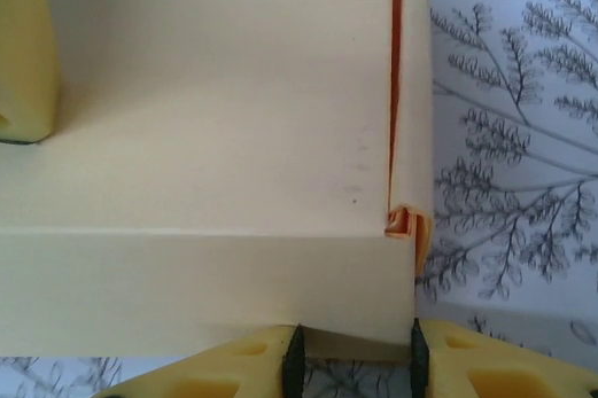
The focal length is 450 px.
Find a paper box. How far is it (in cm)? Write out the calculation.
Pixel: (228, 184)
Edges: (57, 126), (430, 126)
Size in the image = 430 - 57 = 373 px
Physical size ≈ 6.9 cm
Depth = focal length * physical size / size in the image = 450 * 6.9 / 373 = 8.3 cm
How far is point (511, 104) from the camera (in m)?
0.12
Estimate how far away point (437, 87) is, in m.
0.12
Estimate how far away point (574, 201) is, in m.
0.11
